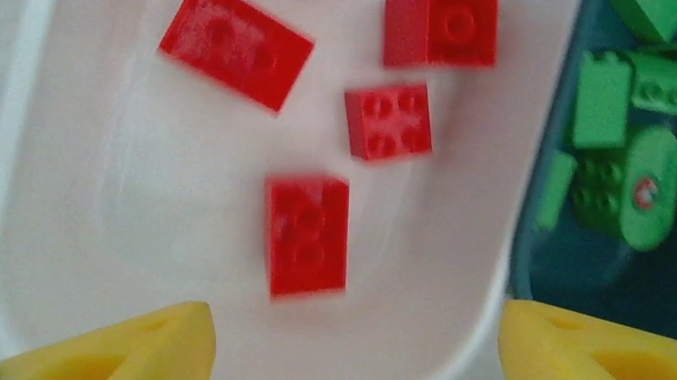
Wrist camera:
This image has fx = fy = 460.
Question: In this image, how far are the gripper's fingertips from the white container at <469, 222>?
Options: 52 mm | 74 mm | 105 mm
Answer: 105 mm

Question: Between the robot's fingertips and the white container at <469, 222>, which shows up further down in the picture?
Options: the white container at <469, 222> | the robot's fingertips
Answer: the robot's fingertips

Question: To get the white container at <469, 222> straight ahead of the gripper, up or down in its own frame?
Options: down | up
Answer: down

